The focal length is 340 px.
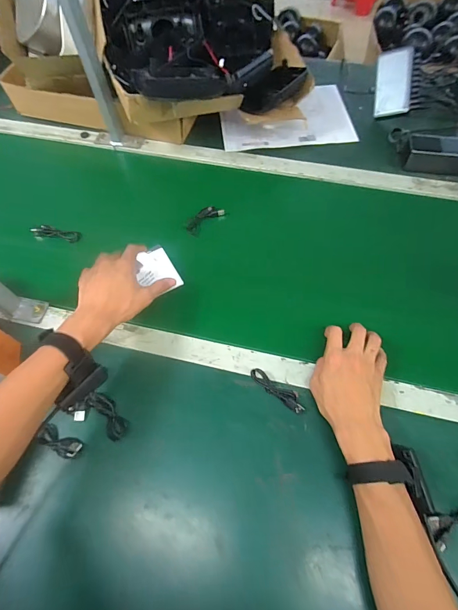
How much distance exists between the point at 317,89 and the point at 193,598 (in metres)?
1.022

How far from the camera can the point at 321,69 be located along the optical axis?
91.4 cm

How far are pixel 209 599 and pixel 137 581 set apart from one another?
0.084 meters

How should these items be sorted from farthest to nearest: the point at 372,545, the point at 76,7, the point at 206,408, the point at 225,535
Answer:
the point at 76,7, the point at 206,408, the point at 225,535, the point at 372,545

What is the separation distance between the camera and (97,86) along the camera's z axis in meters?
0.650

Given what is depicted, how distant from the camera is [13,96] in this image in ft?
2.492

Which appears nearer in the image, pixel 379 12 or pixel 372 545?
pixel 372 545

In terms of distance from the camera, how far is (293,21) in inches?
69.00

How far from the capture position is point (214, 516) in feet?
1.397

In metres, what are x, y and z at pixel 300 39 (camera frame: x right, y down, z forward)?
(0.368, -1.370, 1.761)

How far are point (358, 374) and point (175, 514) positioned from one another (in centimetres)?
29.2

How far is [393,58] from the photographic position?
735 millimetres

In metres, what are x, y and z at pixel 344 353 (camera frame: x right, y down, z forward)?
(0.158, 0.066, 0.465)

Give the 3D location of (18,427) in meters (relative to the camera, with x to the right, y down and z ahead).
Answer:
(-0.211, 0.123, 0.342)

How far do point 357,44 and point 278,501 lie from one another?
2123mm

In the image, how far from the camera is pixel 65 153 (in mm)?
755

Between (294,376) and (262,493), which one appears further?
(294,376)

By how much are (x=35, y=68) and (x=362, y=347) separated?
827 mm

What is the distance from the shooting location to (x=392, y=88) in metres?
0.737

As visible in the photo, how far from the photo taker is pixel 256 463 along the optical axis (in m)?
0.455

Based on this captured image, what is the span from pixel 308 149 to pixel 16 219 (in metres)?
0.653

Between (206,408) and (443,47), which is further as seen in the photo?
(443,47)

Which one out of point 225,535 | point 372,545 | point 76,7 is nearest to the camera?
point 372,545
